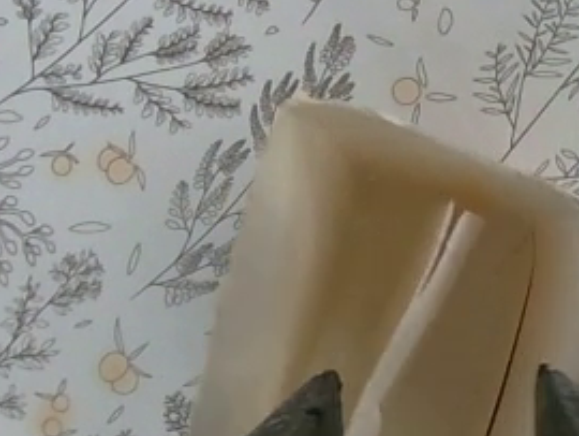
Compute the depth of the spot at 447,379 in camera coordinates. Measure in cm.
The camera is 25.6cm from the spot at 447,379.
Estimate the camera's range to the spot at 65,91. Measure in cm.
Its depth is about 30.4cm.
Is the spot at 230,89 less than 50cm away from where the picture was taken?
yes
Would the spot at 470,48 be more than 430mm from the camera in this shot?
no
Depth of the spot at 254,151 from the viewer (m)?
The depth is 0.286m.
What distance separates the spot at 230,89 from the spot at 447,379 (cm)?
The distance is about 11.9cm.
